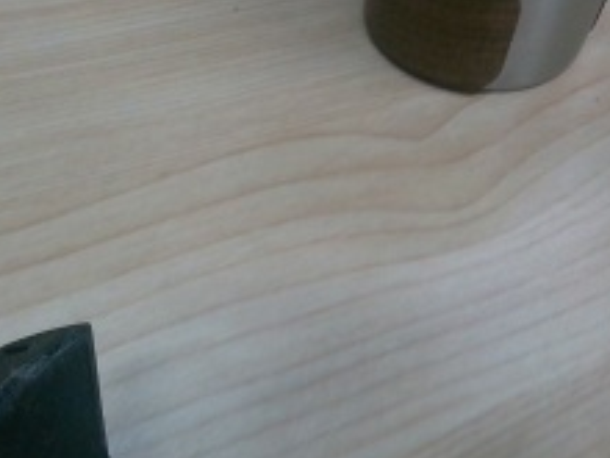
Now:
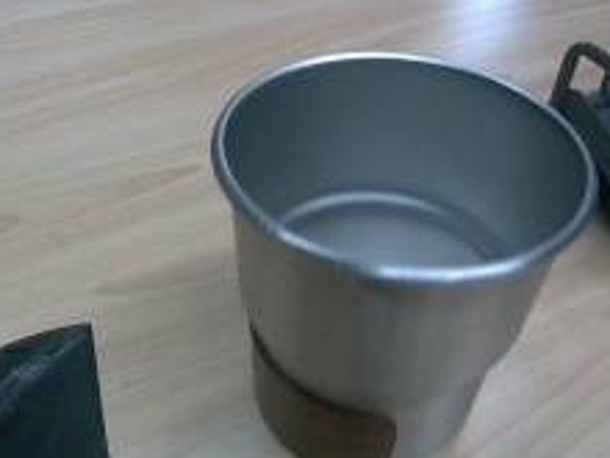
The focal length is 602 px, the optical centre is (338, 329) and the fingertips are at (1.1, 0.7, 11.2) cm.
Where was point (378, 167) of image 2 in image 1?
out of view
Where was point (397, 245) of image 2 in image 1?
out of view
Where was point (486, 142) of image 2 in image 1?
out of view
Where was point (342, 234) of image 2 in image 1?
out of view
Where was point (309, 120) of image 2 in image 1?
out of view
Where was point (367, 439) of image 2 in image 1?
[485, 20]
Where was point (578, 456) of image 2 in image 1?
out of view
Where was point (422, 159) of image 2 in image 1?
out of view
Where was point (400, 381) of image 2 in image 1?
out of view
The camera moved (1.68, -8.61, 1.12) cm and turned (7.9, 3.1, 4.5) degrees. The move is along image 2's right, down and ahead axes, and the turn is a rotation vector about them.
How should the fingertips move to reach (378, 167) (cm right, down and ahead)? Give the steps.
Same point in image 1: out of view, so can't triangulate
Depth ~ 16.6 cm
Right of the camera = (x - centre x) * depth / focal length = (378 - 338) * 16.6 / 602 = 1.1 cm
Down from the camera = (y - centre y) * depth / focal length = (167 - 329) * 16.6 / 602 = -4.5 cm
Offset = (right, down, depth) - fingertips = (1.1, -4.5, 16.6) - (1.1, 0.7, 11.2) = (0.0, -5.2, 5.4) cm
Is that point where the fingertips would close? no
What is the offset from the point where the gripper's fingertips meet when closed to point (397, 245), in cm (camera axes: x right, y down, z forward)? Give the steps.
Same point in image 1: out of view, so can't triangulate
Depth ~ 16.5 cm
Right of the camera = (x - centre x) * depth / focal length = (397 - 338) * 16.5 / 602 = 1.6 cm
Down from the camera = (y - centre y) * depth / focal length = (245 - 329) * 16.5 / 602 = -2.3 cm
Offset = (right, down, depth) - fingertips = (1.6, -2.3, 16.5) - (1.1, 0.7, 11.2) = (0.5, -3.0, 5.3) cm
Is that point where the fingertips would close? no
